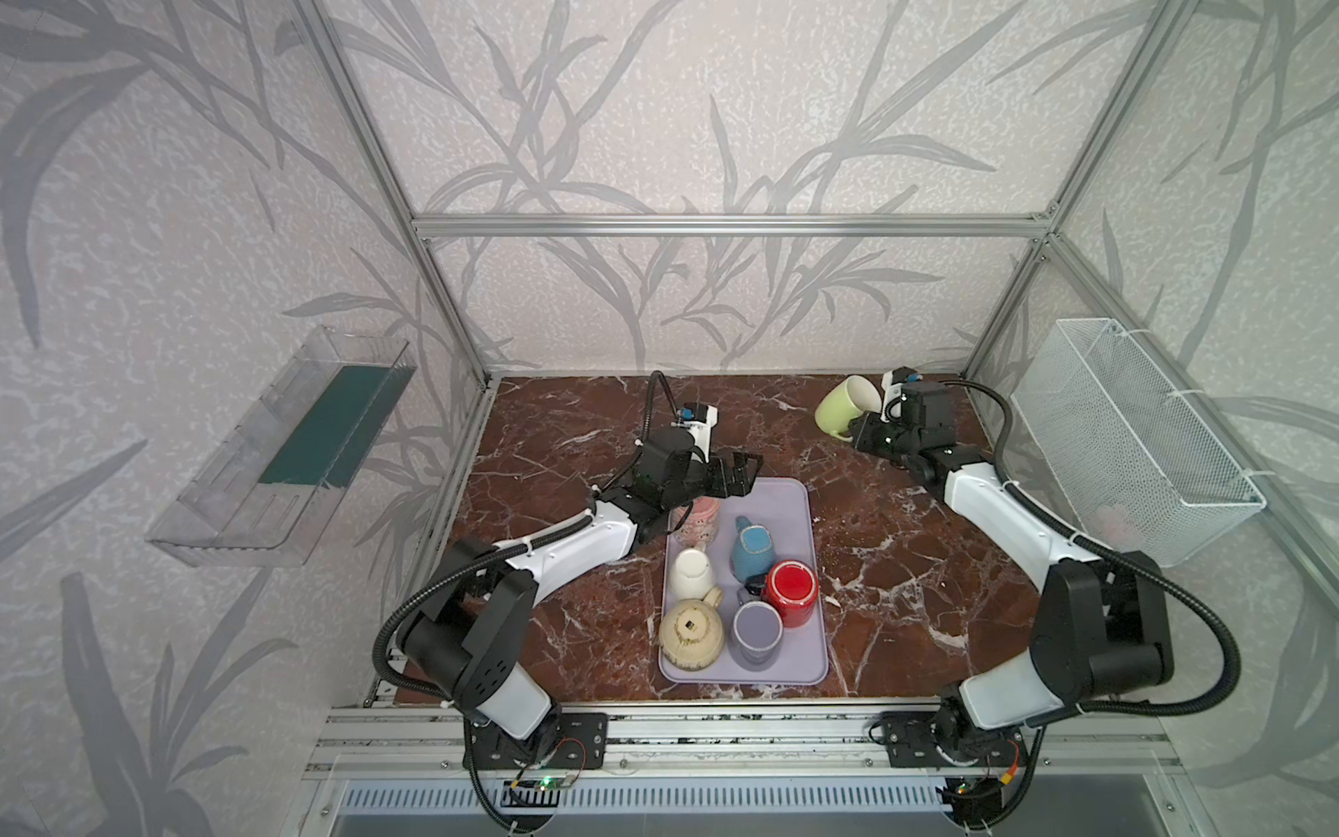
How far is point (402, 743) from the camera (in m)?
0.763
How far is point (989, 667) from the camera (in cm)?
60.9
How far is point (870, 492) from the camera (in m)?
1.038
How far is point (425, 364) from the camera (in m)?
1.060
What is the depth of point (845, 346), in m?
1.236
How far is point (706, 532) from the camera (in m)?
0.912
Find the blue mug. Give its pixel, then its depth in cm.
(753, 552), 83.6 cm
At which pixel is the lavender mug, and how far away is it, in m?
(758, 626), 0.779 m
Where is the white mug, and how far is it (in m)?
(692, 572), 0.815 m
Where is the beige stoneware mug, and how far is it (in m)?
(692, 630), 0.771 m
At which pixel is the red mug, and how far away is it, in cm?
(791, 586), 82.5 cm
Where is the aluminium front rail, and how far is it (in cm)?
(383, 741), 76.1 cm
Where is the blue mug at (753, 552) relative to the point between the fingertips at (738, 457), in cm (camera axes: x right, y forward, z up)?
2.2, -3.0, -15.2
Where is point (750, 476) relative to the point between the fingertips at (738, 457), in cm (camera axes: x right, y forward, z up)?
1.4, -6.8, -2.4
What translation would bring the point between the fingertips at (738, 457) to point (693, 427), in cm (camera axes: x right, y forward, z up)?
-7.5, -8.4, 5.2
